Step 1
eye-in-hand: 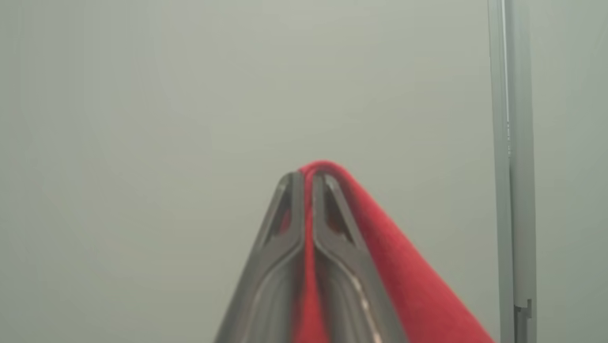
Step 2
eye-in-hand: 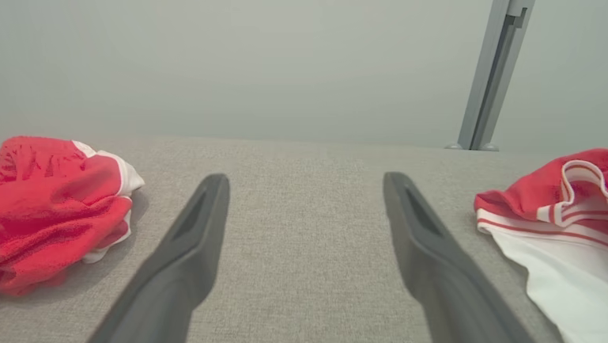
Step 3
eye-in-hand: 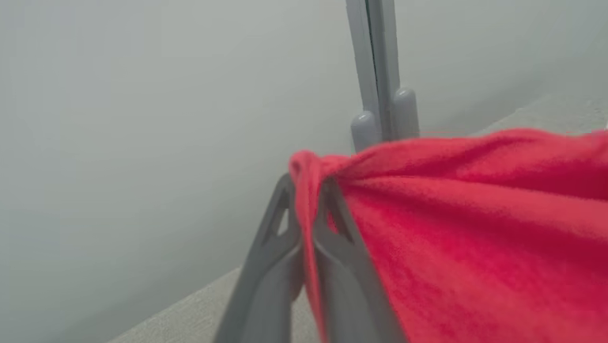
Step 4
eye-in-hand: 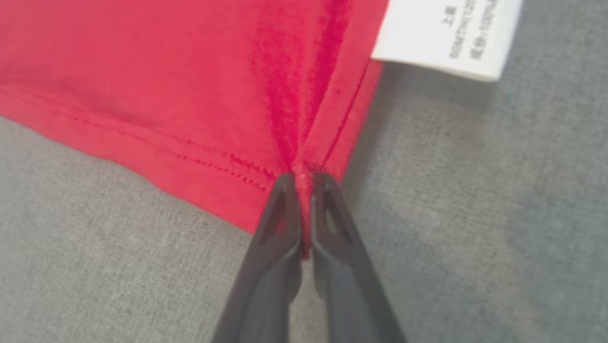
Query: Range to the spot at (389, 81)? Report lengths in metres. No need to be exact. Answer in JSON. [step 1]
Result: {"estimate_m": 0.64}
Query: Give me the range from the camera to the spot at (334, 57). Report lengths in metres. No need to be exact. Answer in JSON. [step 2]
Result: {"estimate_m": 0.67}
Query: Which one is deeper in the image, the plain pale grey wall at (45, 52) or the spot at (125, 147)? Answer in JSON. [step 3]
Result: {"estimate": "spot at (125, 147)"}
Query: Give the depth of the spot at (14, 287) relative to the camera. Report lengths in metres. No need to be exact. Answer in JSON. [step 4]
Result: {"estimate_m": 0.18}
